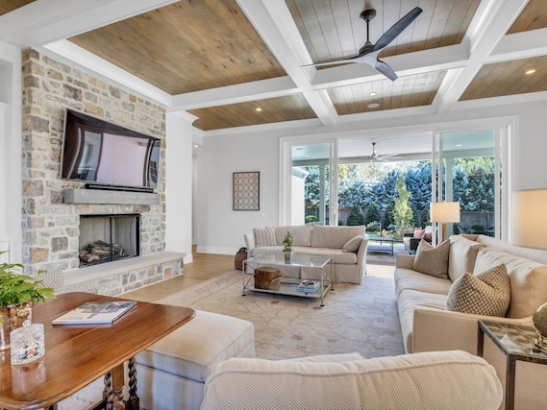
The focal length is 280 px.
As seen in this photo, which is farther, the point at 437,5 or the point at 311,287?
the point at 311,287

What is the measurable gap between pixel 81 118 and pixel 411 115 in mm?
5462

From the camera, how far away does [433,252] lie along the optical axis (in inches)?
127

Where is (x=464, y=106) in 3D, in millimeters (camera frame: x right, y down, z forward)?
(3462, -1790, 4975)

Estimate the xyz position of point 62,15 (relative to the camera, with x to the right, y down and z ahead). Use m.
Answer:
(-1.93, -1.73, 2.59)

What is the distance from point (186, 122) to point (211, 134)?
1236mm

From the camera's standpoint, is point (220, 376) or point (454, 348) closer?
point (220, 376)

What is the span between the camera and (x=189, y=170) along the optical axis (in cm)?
591

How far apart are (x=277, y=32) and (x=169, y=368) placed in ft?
9.67

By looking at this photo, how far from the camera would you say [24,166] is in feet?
10.6

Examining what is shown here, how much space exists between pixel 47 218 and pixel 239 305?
249 centimetres

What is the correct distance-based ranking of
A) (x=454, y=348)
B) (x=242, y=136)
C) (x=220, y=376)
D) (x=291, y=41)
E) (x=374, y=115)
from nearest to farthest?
(x=220, y=376) < (x=454, y=348) < (x=291, y=41) < (x=374, y=115) < (x=242, y=136)

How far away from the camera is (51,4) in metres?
2.61

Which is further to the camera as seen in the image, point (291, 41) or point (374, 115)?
point (374, 115)

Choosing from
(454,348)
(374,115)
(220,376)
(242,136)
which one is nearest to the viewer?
(220,376)

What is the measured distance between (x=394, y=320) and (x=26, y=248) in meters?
4.15

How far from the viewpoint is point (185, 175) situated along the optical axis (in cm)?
578

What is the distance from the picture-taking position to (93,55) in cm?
357

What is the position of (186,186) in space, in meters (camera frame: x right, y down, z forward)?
(-1.81, -0.38, 5.82)

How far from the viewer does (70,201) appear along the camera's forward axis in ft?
11.4

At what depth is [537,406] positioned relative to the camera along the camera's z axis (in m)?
1.44

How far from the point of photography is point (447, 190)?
517 centimetres

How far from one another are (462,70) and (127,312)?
4.41 m
